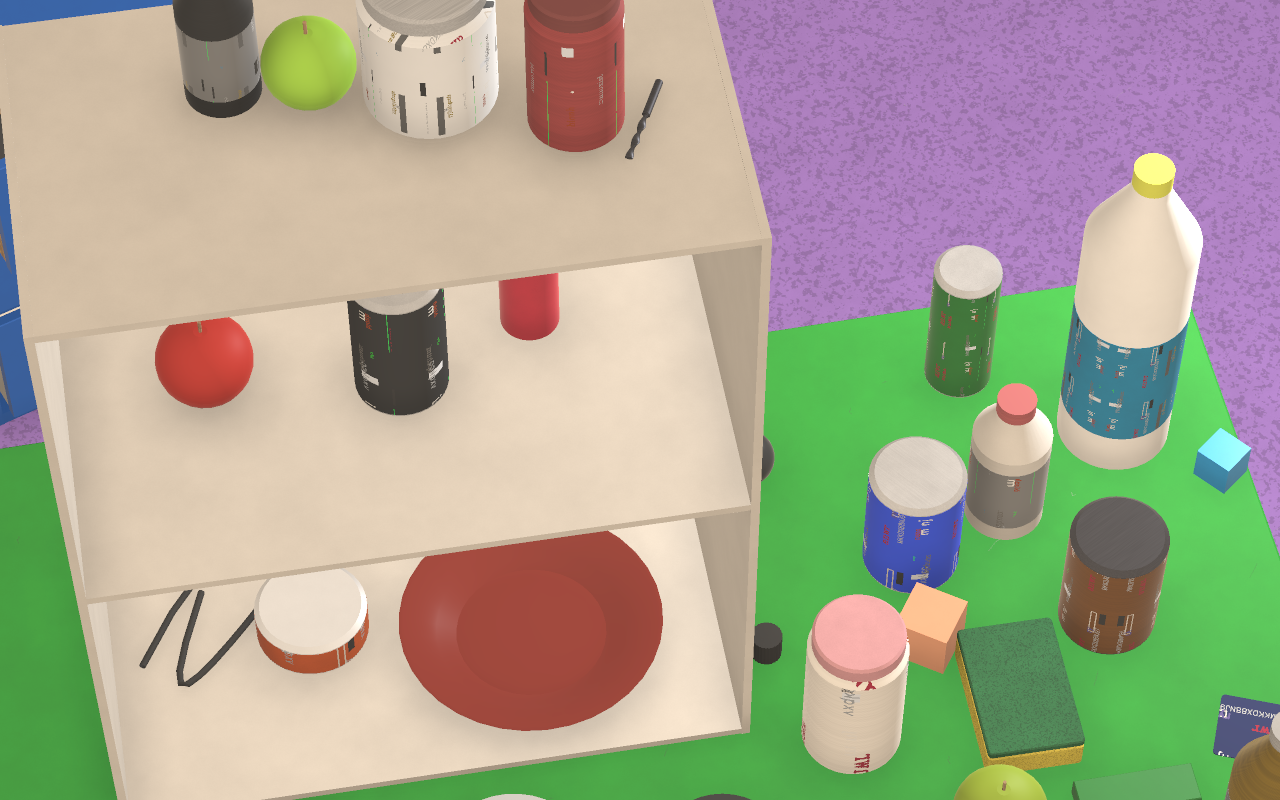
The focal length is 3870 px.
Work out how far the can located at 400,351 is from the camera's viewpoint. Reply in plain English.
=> Somewhere near 2.6m.
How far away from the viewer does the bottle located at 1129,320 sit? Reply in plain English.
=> Roughly 2.9m.
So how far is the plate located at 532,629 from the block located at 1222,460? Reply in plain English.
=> About 0.6m, straight-line.
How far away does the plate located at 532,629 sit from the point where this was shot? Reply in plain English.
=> I'd say 2.9m.
